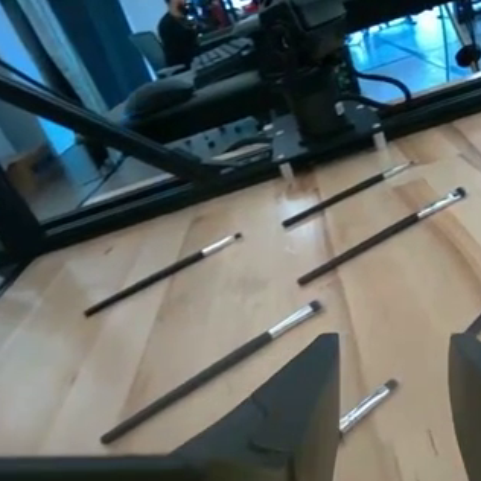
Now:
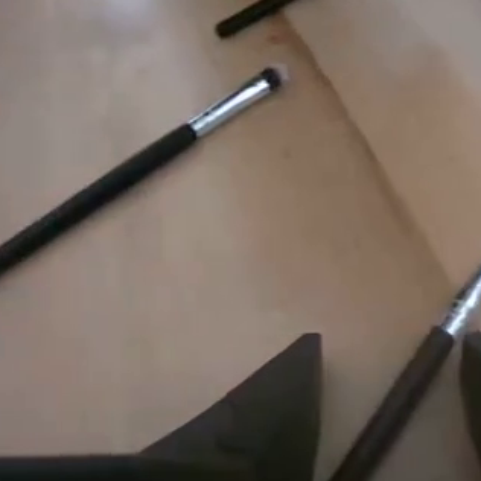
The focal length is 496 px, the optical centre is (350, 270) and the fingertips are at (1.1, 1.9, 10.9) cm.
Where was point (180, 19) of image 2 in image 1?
[283, 275]
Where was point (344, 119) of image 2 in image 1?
[349, 326]
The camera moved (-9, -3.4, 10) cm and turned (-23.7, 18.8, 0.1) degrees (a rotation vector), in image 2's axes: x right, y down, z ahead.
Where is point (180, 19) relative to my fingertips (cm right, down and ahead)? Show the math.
Same point in image 1: (283, 275)
Lens distortion: small
With the camera's turn undone = (283, 275) rotated by (23.7, -18.8, -0.1) degrees = (84, 44)
Shift in x = 84 - 180 = -96 px
Pixels from centre = 84 - 350 = -266 px
Depth = (focal length × move right - pixels from centre × move ahead) / shift = (496 × (-9) - (-266) × 10) / (-96) = (-4464 - (-2660)) / (-96) = -1804 / (-96) = 18.8 cm
Right of the camera = (x - centre x) × depth / focal length = (180 - 350) × 18.8 / 496 = -6.4 cm
Down from the camera = (y - centre y) × depth / focal length = (19 - 270) × 18.8 / 496 = -9.5 cm
From the fingertips = (right, down, depth) - fingertips = (-6.4, -9.5, 18.8) - (1.1, 1.9, 10.9) = (-7.5, -11.4, 7.9) cm
If I closed now, would that point be between the fingertips? no
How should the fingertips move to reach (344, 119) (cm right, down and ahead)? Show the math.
Same point in image 1: (349, 326)
Lens distortion: small
With the camera's turn undone = (349, 326) rotated by (23.7, -18.8, -0.1) degrees = (174, 111)
Shift in x = 174 - 344 = -170 px
Pixels from centre = 174 - 350 = -176 px
Depth = (focal length × move right - pixels from centre × move ahead) / shift = (496 × (-9) - (-176) × 10) / (-170) = (-4464 - (-1760)) / (-170) = -2704 / (-170) = 15.9 cm
Right of the camera = (x - centre x) × depth / focal length = (344 - 350) × 15.9 / 496 = -0.2 cm
Down from the camera = (y - centre y) × depth / focal length = (119 - 270) × 15.9 / 496 = -4.8 cm
From the fingertips = (right, down, depth) - fingertips = (-0.2, -4.8, 15.9) - (1.1, 1.9, 10.9) = (-1.3, -6.7, 5.0) cm
If I closed now, would that point be between the fingertips? no
